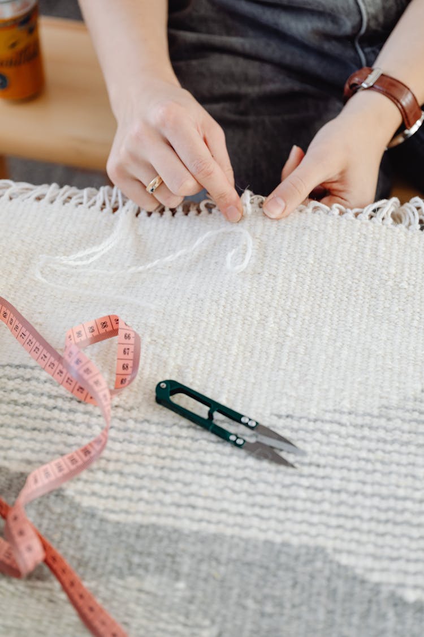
### Estimate the actual length of the green thread snips. Don't use digits.
Ten centimetres

